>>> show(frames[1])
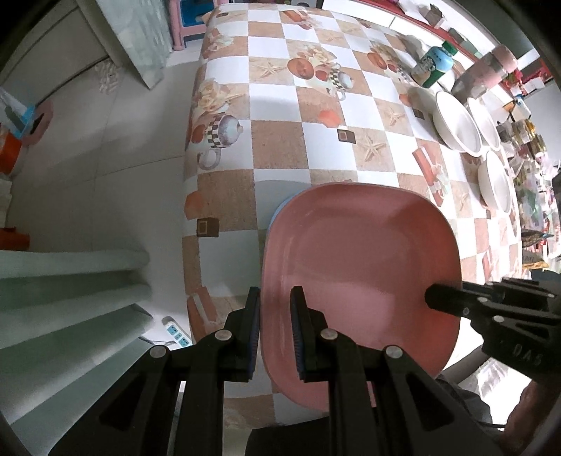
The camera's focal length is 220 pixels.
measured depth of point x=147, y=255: 70.3 centimeters.
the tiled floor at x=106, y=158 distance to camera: 71.5 centimeters.
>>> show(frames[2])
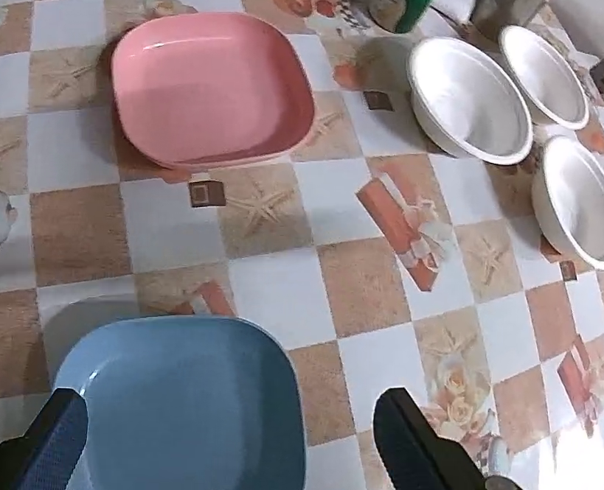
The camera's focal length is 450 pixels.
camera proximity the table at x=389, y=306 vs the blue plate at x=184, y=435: The blue plate.
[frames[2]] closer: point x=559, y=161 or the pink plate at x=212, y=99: The pink plate at x=212, y=99.
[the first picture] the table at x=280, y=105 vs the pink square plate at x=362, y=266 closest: The pink square plate.
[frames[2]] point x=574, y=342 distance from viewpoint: 36.3 centimeters.
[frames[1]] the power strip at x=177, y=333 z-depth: 70.6 centimeters.
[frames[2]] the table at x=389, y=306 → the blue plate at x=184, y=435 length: 16.2 centimeters.
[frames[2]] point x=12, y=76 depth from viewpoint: 27.4 centimeters.
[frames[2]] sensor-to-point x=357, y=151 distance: 34.6 centimeters.
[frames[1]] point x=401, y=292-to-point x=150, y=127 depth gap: 60.2 centimeters.
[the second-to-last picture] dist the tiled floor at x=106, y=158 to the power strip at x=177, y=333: 84.0 centimeters.
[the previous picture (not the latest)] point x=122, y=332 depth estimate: 49.0 centimeters.
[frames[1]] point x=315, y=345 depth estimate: 7.3 centimeters.
